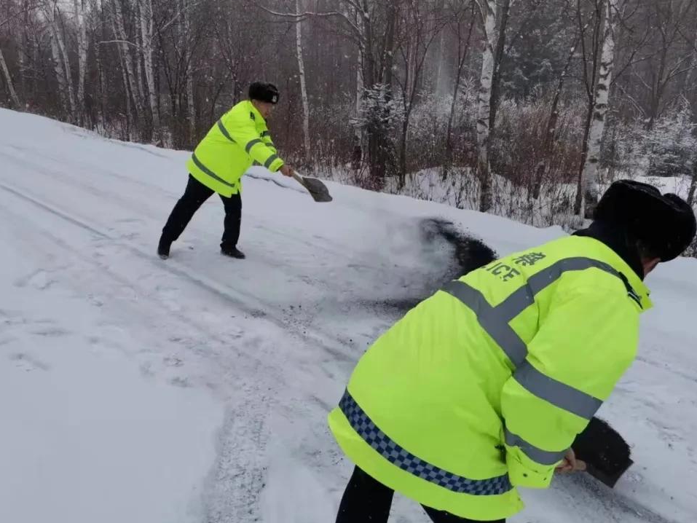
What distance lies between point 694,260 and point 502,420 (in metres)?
4.34

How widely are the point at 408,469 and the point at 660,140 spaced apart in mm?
15778

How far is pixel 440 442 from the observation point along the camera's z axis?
1.26 metres

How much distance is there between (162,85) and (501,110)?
15661 millimetres

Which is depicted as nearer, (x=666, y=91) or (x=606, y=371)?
(x=606, y=371)

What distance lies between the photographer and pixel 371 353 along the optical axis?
4.90ft

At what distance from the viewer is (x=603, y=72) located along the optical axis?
23.4 feet

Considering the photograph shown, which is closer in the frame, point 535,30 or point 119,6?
point 119,6

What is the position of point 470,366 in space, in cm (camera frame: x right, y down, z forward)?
(30, 26, 122)

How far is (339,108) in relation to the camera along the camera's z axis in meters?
18.9

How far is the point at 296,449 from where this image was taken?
8.47 ft

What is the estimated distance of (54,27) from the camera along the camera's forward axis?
17056mm

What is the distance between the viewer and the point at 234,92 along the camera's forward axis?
13.2 meters

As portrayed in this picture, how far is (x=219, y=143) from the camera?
4380mm

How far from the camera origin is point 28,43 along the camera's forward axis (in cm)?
2068

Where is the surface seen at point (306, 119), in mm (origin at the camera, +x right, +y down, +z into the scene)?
(-959, -3285, 11827)

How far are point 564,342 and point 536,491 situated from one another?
1.71 metres

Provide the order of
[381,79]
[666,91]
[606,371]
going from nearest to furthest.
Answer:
[606,371] → [381,79] → [666,91]

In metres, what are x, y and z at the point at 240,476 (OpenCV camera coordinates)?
(-0.51, 1.02, 2.39)

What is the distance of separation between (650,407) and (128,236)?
15.7 feet

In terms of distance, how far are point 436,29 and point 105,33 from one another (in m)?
16.7

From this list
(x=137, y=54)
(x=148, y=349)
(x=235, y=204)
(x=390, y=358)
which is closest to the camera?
(x=390, y=358)

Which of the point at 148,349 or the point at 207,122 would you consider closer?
the point at 148,349
